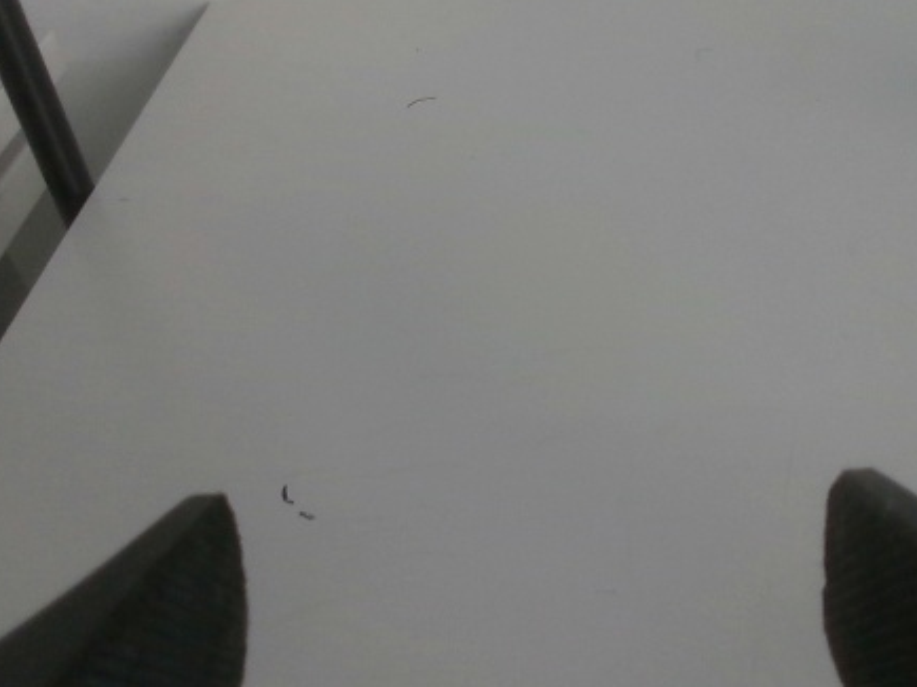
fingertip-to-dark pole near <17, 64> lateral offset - Left 214 millimetres.
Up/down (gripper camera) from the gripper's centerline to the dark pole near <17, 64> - Up.
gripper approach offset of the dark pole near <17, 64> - 321 millimetres.
